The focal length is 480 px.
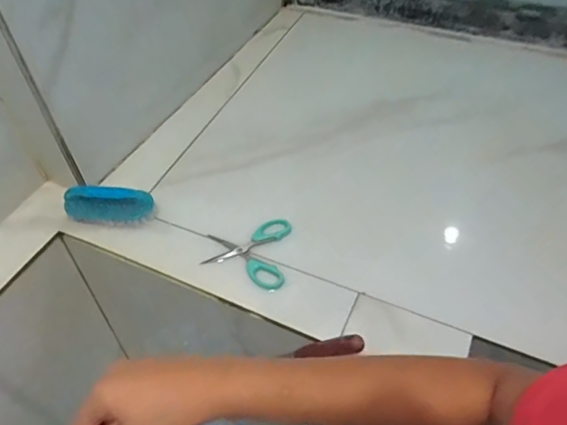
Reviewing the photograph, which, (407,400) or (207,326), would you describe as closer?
(407,400)

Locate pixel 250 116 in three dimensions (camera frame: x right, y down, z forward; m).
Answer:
(-0.056, -0.163, 0.818)

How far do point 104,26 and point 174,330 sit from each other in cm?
54.9

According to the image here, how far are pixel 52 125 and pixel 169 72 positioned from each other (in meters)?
0.233

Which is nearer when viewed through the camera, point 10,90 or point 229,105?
point 10,90

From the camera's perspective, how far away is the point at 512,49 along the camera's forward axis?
85.9 cm

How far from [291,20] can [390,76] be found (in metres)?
0.230

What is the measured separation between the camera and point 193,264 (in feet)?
1.951

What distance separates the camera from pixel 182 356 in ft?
2.975

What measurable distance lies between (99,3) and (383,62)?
1.782ft

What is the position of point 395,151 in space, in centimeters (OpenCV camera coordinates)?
(18.3, -10.0, 79.6)

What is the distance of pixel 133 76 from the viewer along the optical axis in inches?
27.64

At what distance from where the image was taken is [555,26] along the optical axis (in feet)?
2.642

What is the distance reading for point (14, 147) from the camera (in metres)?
0.633

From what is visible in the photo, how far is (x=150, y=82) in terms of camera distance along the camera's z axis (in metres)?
0.735

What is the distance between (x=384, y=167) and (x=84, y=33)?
0.485 meters

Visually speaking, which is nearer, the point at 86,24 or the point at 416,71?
the point at 86,24

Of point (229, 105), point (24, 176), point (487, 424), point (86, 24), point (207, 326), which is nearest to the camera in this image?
point (487, 424)

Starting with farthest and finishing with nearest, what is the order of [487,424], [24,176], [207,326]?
[207,326] > [24,176] > [487,424]

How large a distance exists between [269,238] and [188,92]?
34.2 centimetres

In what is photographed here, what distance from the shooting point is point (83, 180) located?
26.06 inches

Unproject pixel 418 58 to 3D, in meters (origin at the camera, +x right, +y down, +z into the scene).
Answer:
(0.246, -0.280, 0.887)

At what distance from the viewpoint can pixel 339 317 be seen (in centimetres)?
54.5
